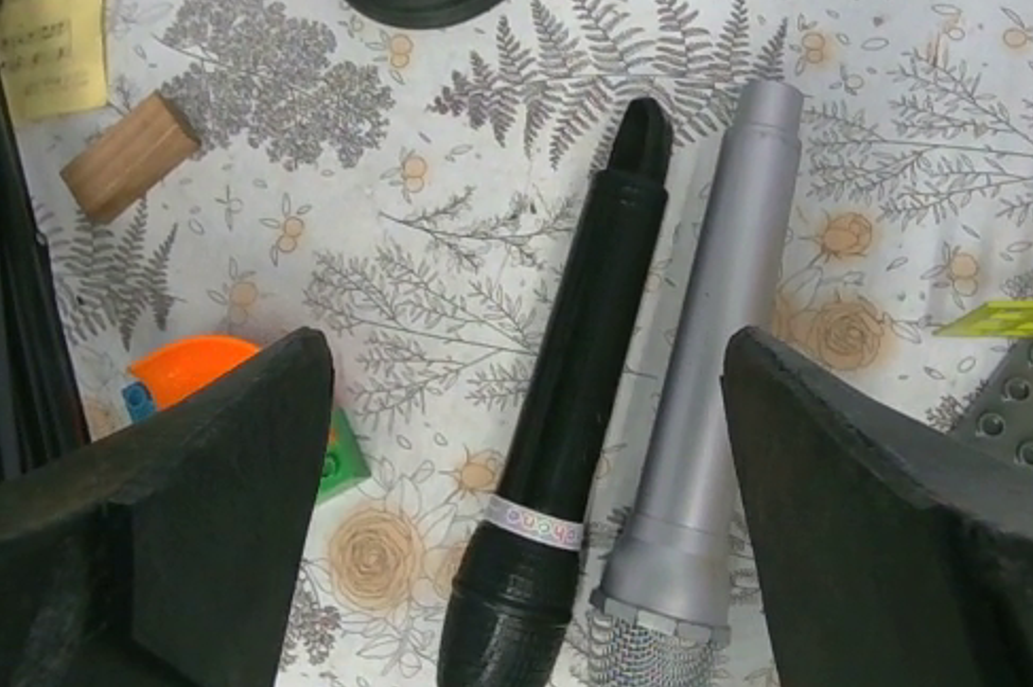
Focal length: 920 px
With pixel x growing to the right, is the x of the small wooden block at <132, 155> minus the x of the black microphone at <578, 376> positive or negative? Negative.
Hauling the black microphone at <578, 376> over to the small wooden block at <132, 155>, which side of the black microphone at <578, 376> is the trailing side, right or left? Right.
